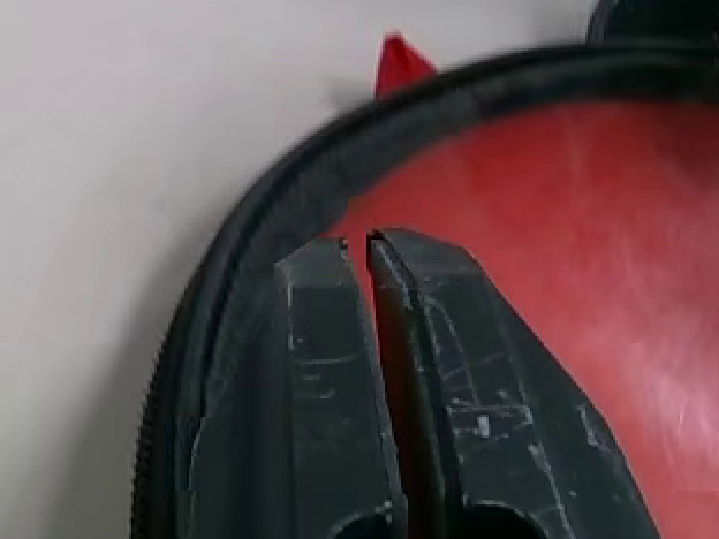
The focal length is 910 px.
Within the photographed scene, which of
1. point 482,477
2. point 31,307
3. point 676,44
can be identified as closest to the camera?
point 482,477

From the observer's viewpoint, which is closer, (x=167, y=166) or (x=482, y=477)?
(x=482, y=477)

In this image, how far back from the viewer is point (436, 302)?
3.11 inches

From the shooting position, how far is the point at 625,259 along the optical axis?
0.17m

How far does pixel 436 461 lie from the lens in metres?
0.07

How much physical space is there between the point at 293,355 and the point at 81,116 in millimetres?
124

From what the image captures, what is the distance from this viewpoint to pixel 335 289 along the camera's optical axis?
0.08 metres

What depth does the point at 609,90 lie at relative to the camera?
184mm

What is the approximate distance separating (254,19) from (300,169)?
0.245ft

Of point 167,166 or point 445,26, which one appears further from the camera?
point 445,26

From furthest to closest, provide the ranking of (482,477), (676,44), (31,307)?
(676,44), (31,307), (482,477)

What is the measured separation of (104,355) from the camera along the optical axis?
0.14 meters

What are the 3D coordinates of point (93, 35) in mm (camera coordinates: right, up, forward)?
(-61, 53, 199)

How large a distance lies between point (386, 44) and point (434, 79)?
0.03 metres

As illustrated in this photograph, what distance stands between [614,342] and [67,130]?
0.11 metres

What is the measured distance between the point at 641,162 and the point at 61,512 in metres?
0.12

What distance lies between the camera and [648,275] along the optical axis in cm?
16.5

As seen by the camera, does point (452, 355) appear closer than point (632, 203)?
Yes

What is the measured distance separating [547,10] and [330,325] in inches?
6.79

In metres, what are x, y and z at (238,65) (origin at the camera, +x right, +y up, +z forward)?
(-0.027, 0.045, 0.196)

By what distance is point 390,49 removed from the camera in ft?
0.65

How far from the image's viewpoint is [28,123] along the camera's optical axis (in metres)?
0.18

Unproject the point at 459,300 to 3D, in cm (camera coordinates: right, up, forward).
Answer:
(0.8, -0.3, 8.0)
